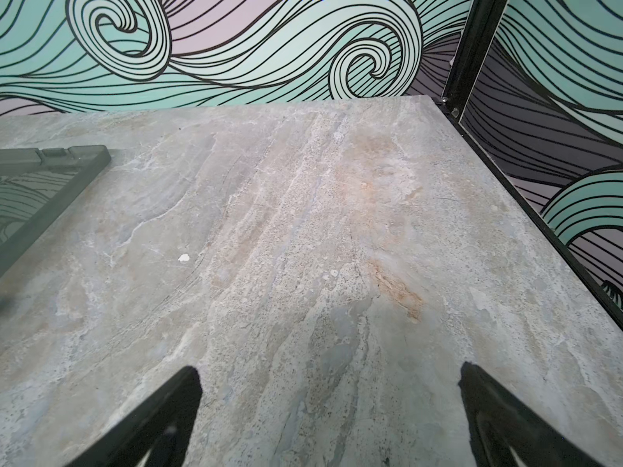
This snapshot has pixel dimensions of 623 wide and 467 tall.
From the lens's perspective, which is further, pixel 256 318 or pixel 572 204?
pixel 572 204

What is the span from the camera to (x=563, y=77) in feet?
0.852

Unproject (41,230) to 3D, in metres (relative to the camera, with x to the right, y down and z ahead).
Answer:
(-0.225, -0.002, 0.235)

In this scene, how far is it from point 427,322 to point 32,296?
28.5 cm

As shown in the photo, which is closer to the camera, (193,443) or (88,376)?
(193,443)

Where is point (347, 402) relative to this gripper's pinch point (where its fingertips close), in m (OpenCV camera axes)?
(0.016, 0.043, 0.059)

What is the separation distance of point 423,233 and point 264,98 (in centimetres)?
29.9

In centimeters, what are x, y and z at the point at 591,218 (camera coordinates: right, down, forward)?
(28.5, -1.4, 24.9)

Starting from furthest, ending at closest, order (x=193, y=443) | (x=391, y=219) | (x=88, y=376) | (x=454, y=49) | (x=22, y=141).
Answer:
(x=454, y=49) > (x=22, y=141) > (x=391, y=219) > (x=88, y=376) > (x=193, y=443)

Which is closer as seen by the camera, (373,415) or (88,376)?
(373,415)

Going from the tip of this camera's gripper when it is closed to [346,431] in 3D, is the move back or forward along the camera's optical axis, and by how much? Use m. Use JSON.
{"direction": "forward", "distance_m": 0.050}

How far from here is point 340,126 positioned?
13.44 inches

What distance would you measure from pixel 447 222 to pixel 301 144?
0.602ft

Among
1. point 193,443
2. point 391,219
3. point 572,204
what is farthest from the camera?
point 572,204

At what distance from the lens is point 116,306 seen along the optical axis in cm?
19.7

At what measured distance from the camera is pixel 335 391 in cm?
15.7

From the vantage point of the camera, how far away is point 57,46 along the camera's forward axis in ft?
1.126

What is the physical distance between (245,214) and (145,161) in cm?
14.8

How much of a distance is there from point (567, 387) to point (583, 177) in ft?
0.703

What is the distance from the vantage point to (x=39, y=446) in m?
0.150

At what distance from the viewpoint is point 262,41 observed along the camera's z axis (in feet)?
1.149

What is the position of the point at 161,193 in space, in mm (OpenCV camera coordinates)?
(-148, -38, 271)

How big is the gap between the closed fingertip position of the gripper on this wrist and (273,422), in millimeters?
78

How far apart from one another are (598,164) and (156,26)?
0.514m

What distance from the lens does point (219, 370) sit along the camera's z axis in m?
0.168

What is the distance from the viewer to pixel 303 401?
15.5 centimetres

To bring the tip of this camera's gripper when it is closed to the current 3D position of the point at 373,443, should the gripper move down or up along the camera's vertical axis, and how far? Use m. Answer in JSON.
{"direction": "down", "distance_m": 0.057}
